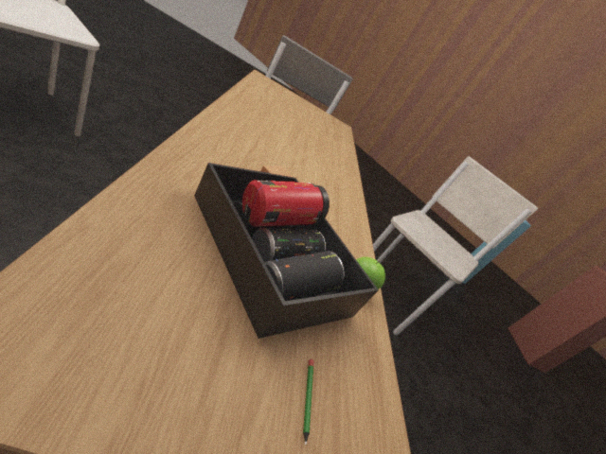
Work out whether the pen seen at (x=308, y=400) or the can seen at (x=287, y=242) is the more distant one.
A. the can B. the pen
A
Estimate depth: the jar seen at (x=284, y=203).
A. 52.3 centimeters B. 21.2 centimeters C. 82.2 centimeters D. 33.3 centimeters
A
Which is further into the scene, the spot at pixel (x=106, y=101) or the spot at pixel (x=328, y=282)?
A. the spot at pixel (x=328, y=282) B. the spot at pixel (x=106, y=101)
B
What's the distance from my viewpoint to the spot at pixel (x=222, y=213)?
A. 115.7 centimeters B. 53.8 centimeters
B
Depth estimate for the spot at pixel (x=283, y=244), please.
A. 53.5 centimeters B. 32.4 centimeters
A
